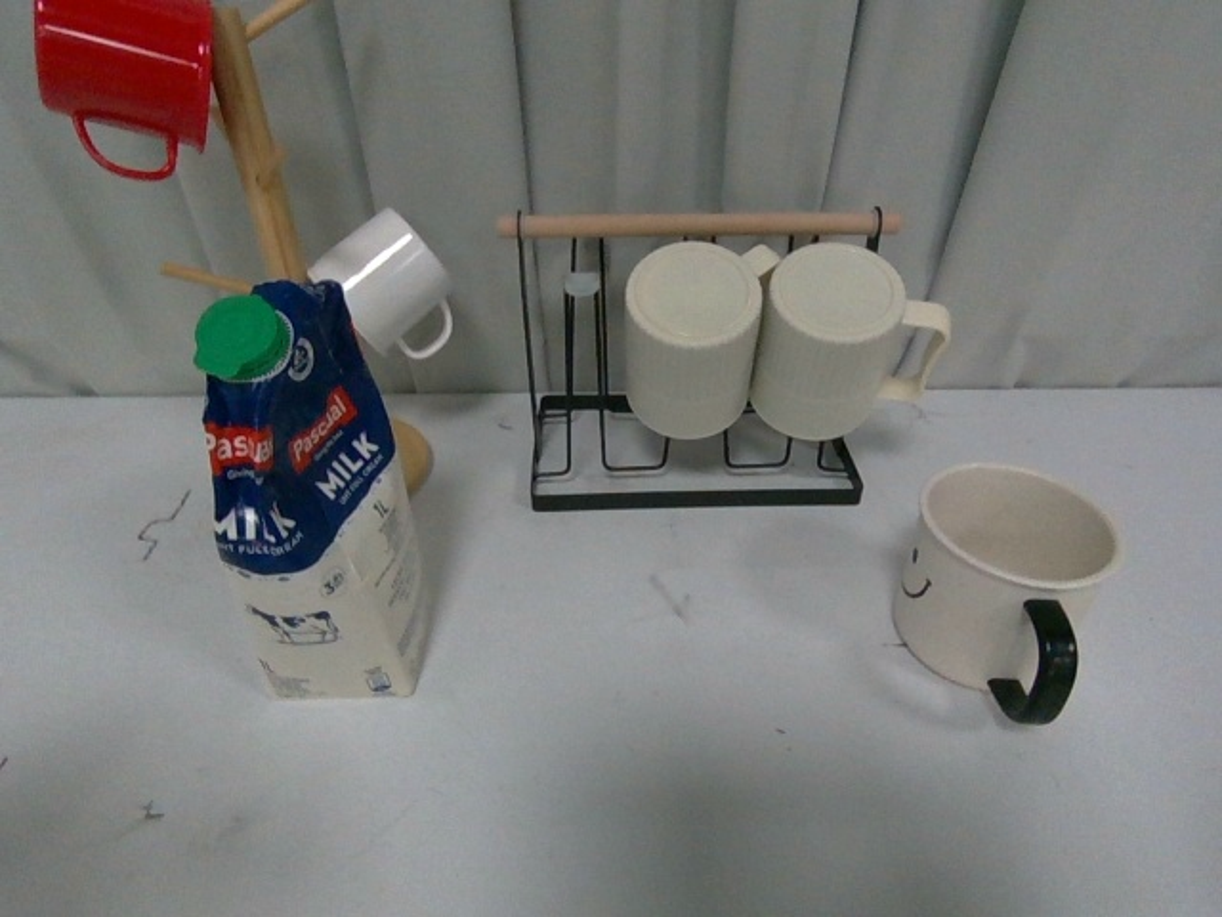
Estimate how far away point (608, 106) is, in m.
0.481
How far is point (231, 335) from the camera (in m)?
0.278
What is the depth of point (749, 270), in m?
0.426
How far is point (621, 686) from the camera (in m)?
0.405
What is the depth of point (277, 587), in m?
0.306
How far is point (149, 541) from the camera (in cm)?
48.1
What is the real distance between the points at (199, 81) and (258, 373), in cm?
17.3
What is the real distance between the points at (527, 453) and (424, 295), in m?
0.141
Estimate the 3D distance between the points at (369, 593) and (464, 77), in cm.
31.3
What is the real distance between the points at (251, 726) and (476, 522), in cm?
18.1
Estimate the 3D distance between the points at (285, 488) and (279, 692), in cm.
13.4
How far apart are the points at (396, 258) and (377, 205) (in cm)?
6.3
